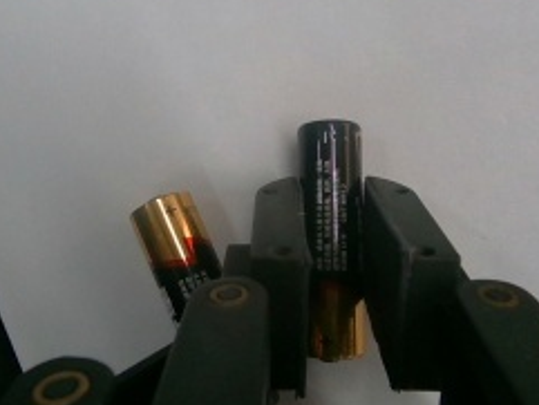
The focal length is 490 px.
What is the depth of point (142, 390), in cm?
6.6
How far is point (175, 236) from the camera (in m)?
0.103
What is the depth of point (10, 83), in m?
0.122
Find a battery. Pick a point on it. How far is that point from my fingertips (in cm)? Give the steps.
Where the fingertips would meet: at (323, 227), depth ≈ 11.2 cm
Battery: at (166, 218), depth ≈ 10.4 cm
Forward = object depth - fingertip depth = 10.4 - 11.2 = -0.8 cm
Right of the fingertips ≈ -3.4 cm
Down from the fingertips ≈ -0.2 cm
Straight-line distance = sqrt(forward^2 + right^2 + down^2) = sqrt((-0.8)^2 + (-3.4)^2 + (-0.2)^2) = 3.5 cm
